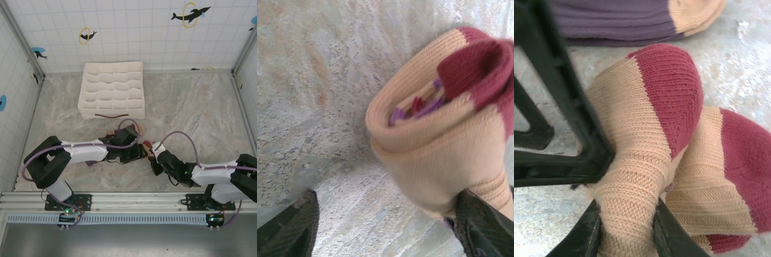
Q: Please tell me how far I should go up or down in the gripper's frame to center on the beige sock @ (631, 177). [cm] Roughly is fine.
A: Up 3 centimeters.
Q: Is the purple sock @ (610, 18) within a radius of 30 centimeters around the gripper fingertips? Answer yes or no.
A: Yes.
Q: Where along the depth axis is the beige sock @ (631, 177), counting from the camera? [cm] Roughly is fine.
A: Approx. 7 centimeters.
